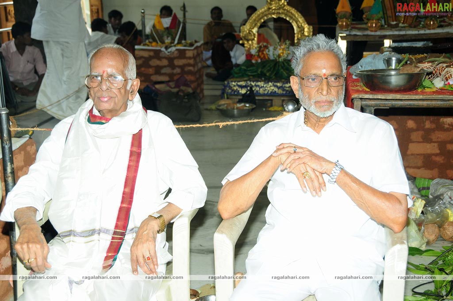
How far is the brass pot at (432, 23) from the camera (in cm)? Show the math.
Endpoints: (424, 23), (438, 23)
True size ≈ 16.4 cm
Size in pixels = 438 - 424 = 14 px
Focal length ≈ 450 px
Depth = focal length × true size / size in pixels = 450 × 16.4 / 14 = 527.1 cm
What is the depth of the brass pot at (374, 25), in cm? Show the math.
Endpoints: (366, 25), (381, 25)
True size ≈ 16.9 cm
Size in pixels = 381 - 366 = 15 px
Depth = focal length × true size / size in pixels = 450 × 16.9 / 15 = 507.0 cm
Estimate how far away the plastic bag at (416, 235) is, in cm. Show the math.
Endpoints: (411, 218), (414, 247)
True size ≈ 21.1 cm
Size in pixels = √((414 - 411)² + (247 - 218)²) = 29 px
Depth = focal length × true size / size in pixels = 450 × 21.1 / 29 = 327.4 cm
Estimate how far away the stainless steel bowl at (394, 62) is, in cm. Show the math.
Endpoints: (383, 61), (402, 61)
True size ≈ 16.9 cm
Size in pixels = 402 - 383 = 19 px
Depth = focal length × true size / size in pixels = 450 × 16.9 / 19 = 400.3 cm
